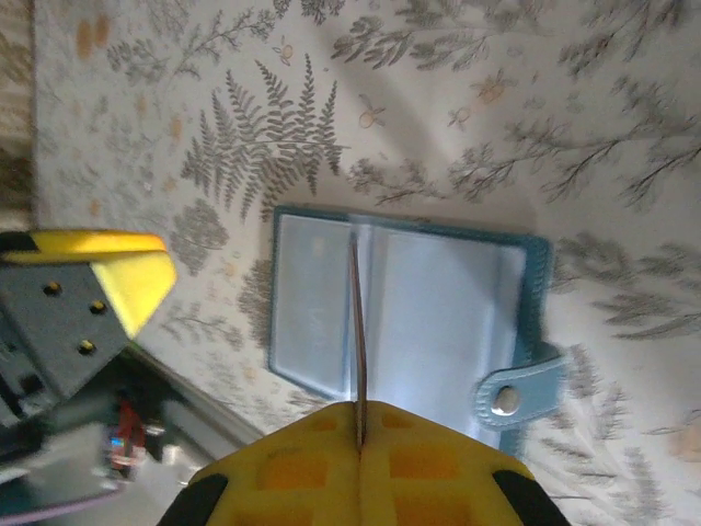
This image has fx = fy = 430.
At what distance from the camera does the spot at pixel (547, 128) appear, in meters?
0.164 m.
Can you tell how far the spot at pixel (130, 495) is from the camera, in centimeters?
42.1 cm.
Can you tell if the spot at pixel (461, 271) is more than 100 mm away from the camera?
Yes.
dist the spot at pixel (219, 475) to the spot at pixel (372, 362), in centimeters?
15.3 cm.
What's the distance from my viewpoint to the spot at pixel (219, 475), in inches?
2.5 in.
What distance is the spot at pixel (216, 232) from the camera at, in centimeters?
30.1 cm.
